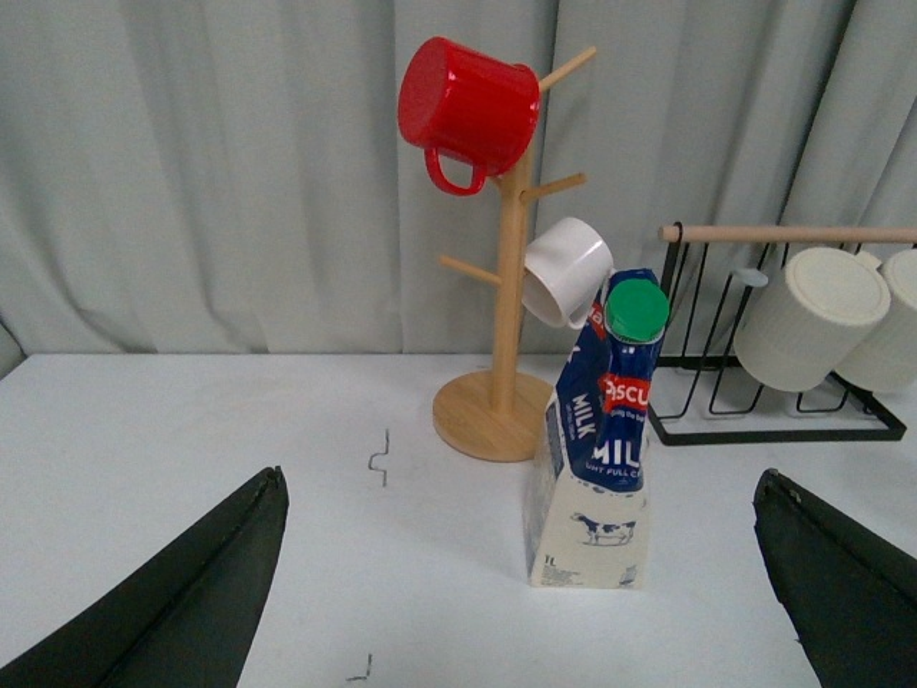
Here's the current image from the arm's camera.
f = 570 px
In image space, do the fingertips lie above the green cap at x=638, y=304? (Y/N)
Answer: N
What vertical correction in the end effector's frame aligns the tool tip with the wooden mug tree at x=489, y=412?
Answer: Down 9 inches
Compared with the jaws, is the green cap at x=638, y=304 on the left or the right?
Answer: Right
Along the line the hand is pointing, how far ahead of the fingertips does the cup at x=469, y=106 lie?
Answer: 11 inches
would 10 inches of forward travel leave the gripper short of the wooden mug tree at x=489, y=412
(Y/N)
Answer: Y
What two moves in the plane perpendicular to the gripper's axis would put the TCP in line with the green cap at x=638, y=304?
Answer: Right 3 inches; down 2 inches
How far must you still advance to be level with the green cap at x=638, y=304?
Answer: 7 inches
